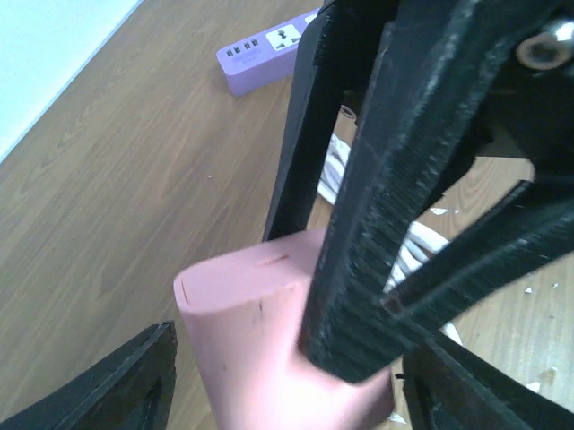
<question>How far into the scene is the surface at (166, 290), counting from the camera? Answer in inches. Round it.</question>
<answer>That's 12 inches.</answer>
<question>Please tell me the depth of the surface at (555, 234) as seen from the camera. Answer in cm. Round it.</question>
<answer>Approximately 6 centimetres.</answer>
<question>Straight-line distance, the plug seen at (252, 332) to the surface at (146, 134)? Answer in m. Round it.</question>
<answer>approx 0.39 metres</answer>
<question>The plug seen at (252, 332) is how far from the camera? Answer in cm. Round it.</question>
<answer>6 centimetres from the camera.</answer>
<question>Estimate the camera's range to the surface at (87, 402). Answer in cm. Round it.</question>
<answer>Estimated at 6 centimetres.</answer>
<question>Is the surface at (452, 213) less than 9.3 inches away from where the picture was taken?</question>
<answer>No</answer>
